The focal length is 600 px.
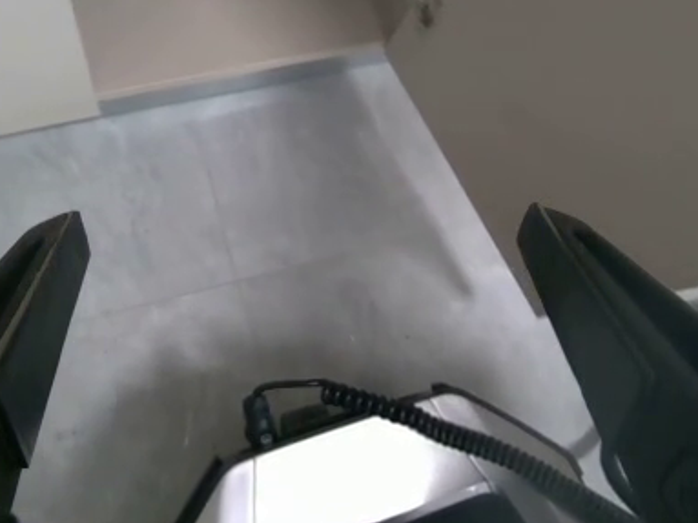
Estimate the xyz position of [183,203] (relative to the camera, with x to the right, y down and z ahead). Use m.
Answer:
(-0.223, -0.077, 0.759)

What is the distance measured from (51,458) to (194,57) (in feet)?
1.67

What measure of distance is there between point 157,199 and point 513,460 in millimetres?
514

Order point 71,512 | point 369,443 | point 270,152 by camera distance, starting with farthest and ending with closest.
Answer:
point 270,152
point 71,512
point 369,443

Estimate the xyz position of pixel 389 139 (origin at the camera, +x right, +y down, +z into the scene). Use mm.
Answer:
(52, -174, 855)

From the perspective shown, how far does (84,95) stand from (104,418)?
386mm

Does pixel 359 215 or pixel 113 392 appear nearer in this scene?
pixel 113 392

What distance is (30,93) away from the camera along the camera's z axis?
52.8 cm

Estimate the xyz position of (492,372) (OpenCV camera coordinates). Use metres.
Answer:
(0.196, 0.156, 0.863)

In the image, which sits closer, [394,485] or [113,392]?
[394,485]

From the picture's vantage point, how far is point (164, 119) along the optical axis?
0.76 meters

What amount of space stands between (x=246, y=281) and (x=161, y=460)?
0.820ft

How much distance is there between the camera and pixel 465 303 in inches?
34.06

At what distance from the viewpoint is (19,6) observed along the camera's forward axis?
40.6 centimetres

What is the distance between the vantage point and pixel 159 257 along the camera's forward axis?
741mm

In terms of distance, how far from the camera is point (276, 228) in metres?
0.80

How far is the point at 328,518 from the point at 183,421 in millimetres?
277

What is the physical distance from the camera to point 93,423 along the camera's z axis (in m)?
0.69

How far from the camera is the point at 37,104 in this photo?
1.811ft

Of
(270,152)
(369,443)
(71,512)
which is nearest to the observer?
(369,443)

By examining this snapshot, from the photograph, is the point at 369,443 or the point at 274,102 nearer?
the point at 369,443

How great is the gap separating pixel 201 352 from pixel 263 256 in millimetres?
152

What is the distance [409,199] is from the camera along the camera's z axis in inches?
34.04
